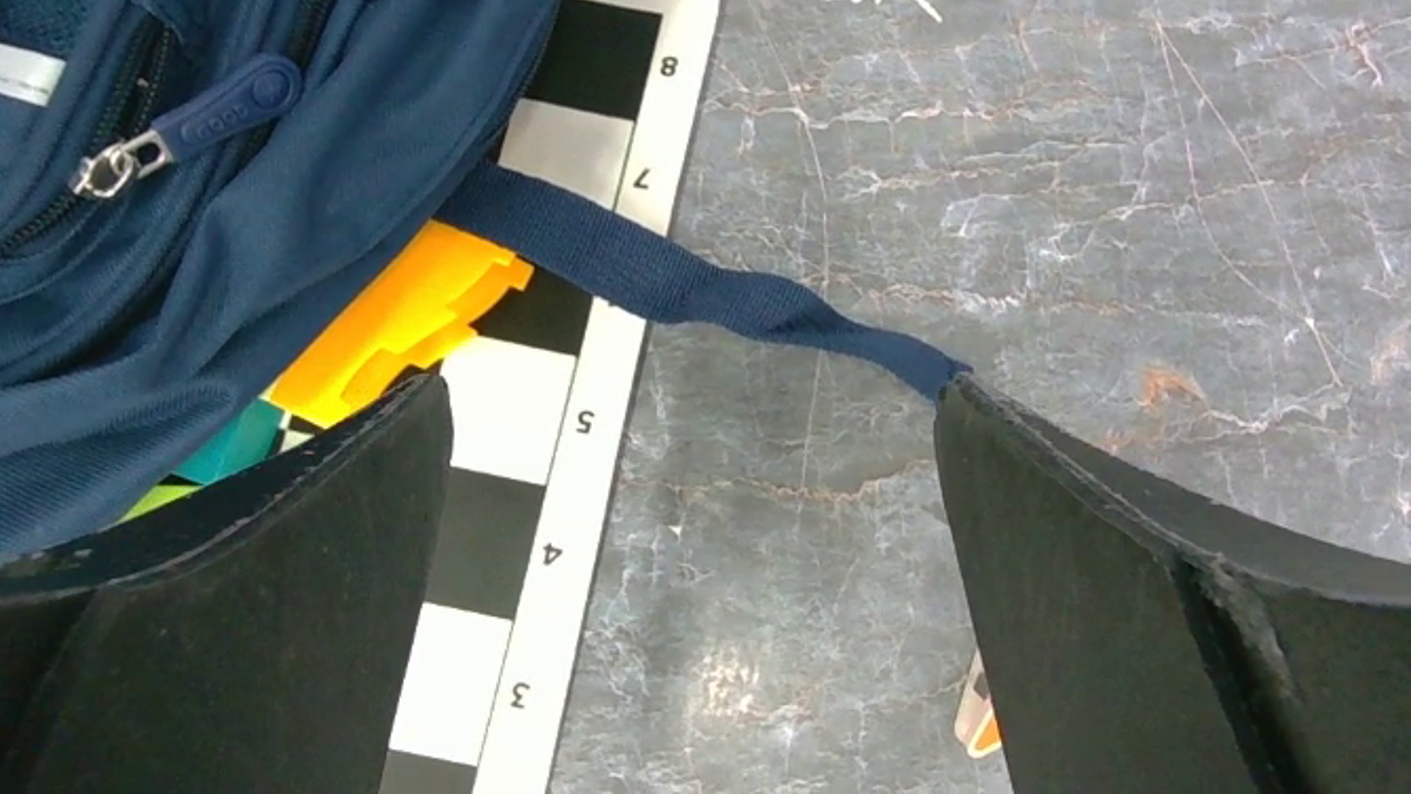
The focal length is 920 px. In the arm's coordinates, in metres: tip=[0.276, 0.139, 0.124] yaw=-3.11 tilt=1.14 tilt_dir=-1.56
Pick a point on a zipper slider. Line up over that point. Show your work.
Zipper slider: at (256, 96)
Going straight down, the gripper lands at: (674, 448)
Gap right in the image ≈ -0.089 m
Gap up in the image ≈ 0.063 m
Image right, in the arm's axes = (cos(yaw), sin(yaw)) = (cos(-3.11), sin(-3.11)) = (-1.000, -0.032)
Image up, in the arm's axes = (-sin(yaw), cos(yaw)) = (0.032, -1.000)
Move = gap right × image right + gap up × image up = -0.089 × (-1.000, -0.032) + 0.063 × (0.032, -1.000) = (0.091, -0.060) m
Target = tip + move = (0.276, 0.139) + (0.091, -0.060) = (0.367, 0.079) m
Distance to move = √(0.091² + (-0.060)²) = 0.109 m
Lined up before moving (within 0.02 m)? 0.109 ≥ 0.02, so no
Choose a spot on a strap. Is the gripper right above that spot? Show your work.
Strap: at (512, 208)
Going straight down, the gripper lands at: (674, 448)
Gap right in the image ≈ -0.044 m
Gap up in the image ≈ 0.057 m
Image right, in the arm's axes = (cos(yaw), sin(yaw)) = (cos(-3.11), sin(-3.11)) = (-1.000, -0.032)
Image up, in the arm's axes = (-sin(yaw), cos(yaw)) = (0.032, -1.000)
Move = gap right × image right + gap up × image up = -0.044 × (-1.000, -0.032) + 0.057 × (0.032, -1.000) = (0.046, -0.056) m
Target = tip + move = (0.276, 0.139) + (0.046, -0.056) = (0.322, 0.083) m
Distance to move = √(0.046² + (-0.056)²) = 0.072 m
Lined up (within 0.02 m)? 0.072 ≥ 0.02, so no
